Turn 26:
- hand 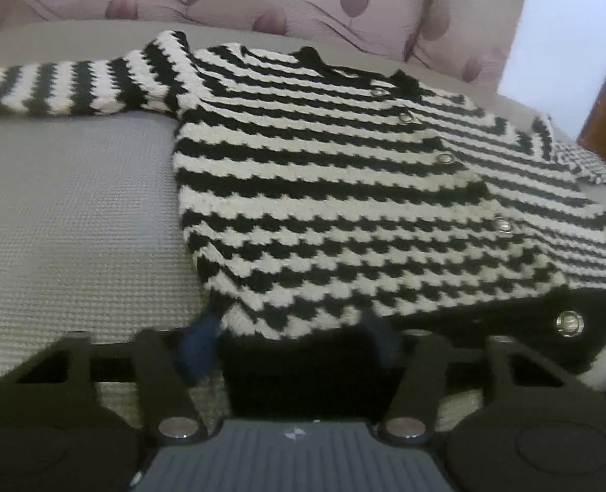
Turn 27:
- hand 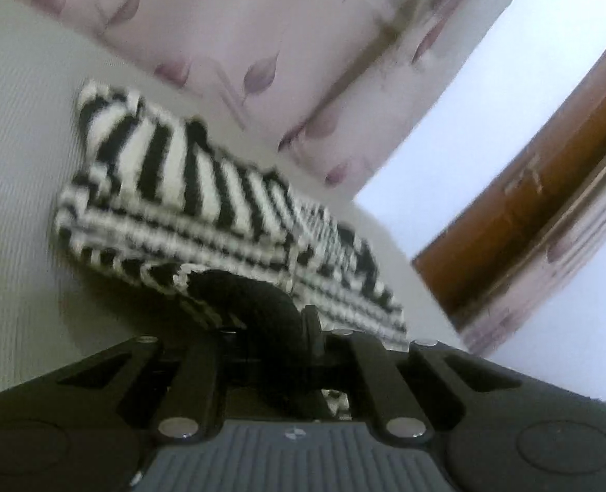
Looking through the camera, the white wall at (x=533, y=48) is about 80.6 centimeters away.
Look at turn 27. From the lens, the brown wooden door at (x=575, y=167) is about 124.7 centimeters away.
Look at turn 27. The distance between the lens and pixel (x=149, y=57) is 54.7 centimeters.
